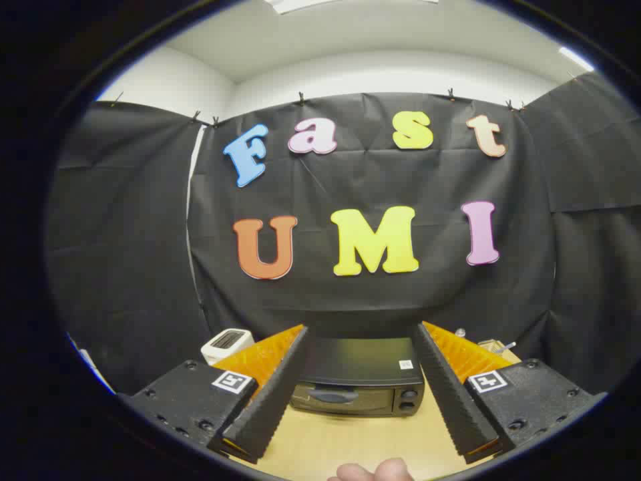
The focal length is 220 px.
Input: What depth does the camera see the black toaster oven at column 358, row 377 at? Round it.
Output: 0.37 meters
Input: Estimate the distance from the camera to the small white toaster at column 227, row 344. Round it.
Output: 0.58 meters
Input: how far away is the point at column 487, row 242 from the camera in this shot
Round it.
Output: 0.69 meters
